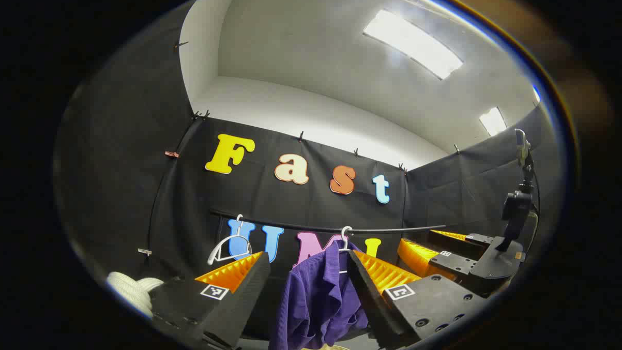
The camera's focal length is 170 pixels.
nearest to cam (the rail at (330, 229)|the spot at (396, 131)): rail at (330, 229)
nearest to cam (the spot at (317, 225)|the spot at (427, 173)): spot at (317, 225)
nearest to cam (the spot at (257, 109)|the spot at (183, 126)): spot at (183, 126)
nearest to cam (the spot at (284, 268)|the spot at (436, 140)): spot at (284, 268)
the rail at (330, 229) / the spot at (183, 126) distance (mm): 1173
range the spot at (427, 173) to the spot at (317, 225) (mm): 1114
